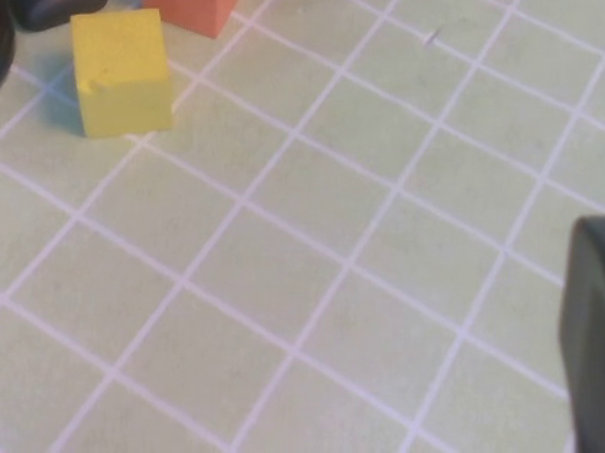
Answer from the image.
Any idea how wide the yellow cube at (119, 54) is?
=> 35 mm.
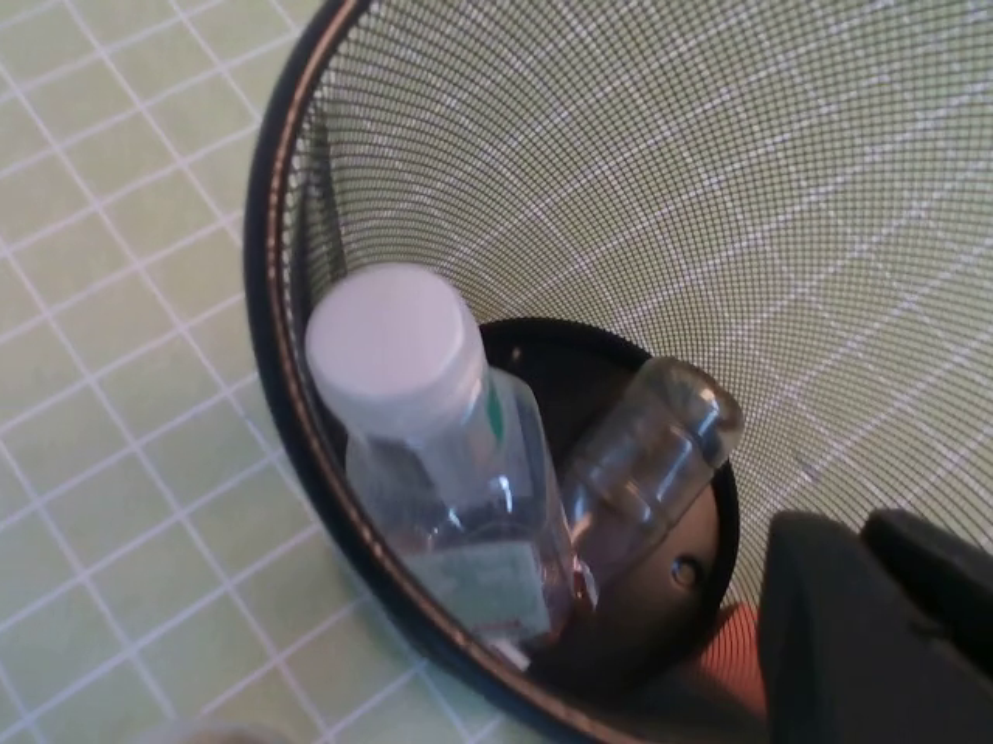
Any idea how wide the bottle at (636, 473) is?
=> 52 mm.
